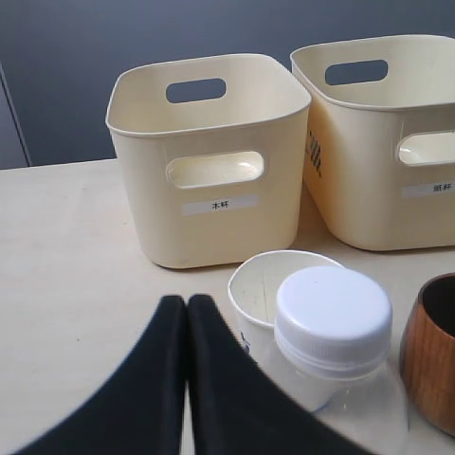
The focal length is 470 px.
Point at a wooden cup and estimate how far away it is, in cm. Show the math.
Pixel: (448, 350)
Endpoints: (442, 275), (442, 430)
Size in pixels = 430 - 275 = 155 px
Actual size ≈ 9.4 cm
Depth = focal length × actual size / size in pixels = 470 × 9.4 / 155 = 28.5 cm
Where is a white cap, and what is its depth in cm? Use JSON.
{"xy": [334, 318], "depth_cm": 22.1}
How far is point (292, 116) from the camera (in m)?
0.394
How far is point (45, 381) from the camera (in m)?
0.360
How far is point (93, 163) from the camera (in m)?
0.717
